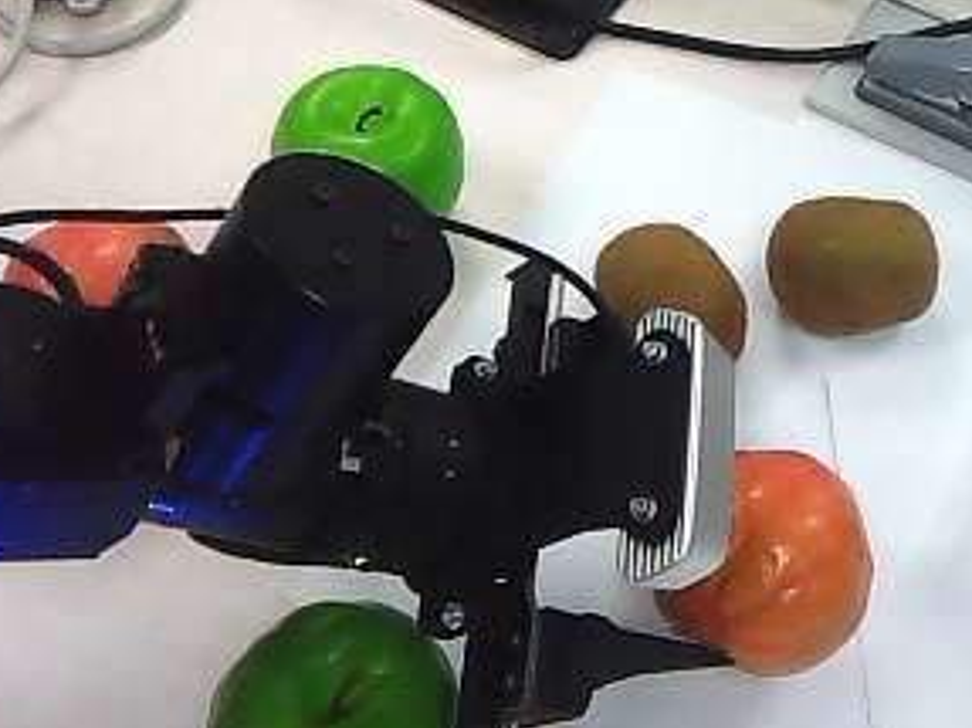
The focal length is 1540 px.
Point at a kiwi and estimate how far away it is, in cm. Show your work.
Position in the image: (851, 265)
Endpoints: (767, 265), (936, 265)
Span in the image = 936 - 767 = 169 px
Real span ~ 6.9 cm
Distance from the camera = focal length * real span / span in the image = 1540 * 6.9 / 169 = 62.9 cm
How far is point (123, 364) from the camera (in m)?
0.40
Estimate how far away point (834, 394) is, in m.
0.63
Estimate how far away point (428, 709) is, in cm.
48.0
